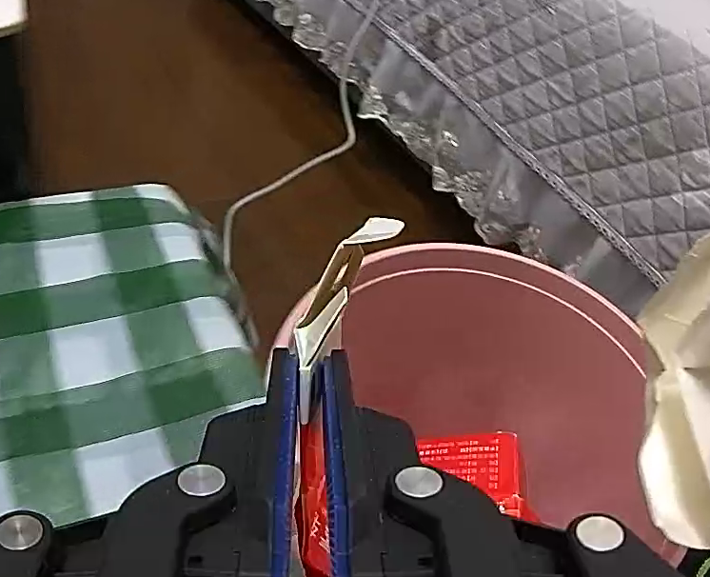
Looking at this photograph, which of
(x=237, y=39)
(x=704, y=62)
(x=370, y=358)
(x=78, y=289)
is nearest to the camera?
(x=78, y=289)

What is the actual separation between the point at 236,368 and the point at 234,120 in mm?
833

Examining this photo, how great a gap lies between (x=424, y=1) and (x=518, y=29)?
17.6 centimetres

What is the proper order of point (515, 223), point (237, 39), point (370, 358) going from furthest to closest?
1. point (237, 39)
2. point (515, 223)
3. point (370, 358)

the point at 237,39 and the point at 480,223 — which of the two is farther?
the point at 237,39

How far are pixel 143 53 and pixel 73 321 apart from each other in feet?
3.516

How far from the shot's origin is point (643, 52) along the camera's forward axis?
481 mm

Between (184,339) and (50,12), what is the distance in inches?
54.43

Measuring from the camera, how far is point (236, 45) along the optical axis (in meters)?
1.211

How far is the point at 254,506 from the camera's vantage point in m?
0.076

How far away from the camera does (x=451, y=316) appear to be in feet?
1.298

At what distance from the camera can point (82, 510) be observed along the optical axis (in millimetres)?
175

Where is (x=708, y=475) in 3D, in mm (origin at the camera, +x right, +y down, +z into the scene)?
(114, 63, 157)

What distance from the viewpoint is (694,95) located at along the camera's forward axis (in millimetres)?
450

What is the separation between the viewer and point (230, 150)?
3.004ft

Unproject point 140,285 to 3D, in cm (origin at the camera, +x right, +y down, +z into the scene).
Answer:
(-9.6, 0.0, 25.2)

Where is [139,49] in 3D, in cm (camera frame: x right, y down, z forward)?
(-46.2, -51.0, 112.4)

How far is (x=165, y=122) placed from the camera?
3.084 ft

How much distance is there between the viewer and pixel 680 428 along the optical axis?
16.7cm

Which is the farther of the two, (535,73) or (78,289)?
(535,73)

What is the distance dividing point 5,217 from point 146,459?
0.153 metres

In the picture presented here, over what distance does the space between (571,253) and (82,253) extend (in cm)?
53.0
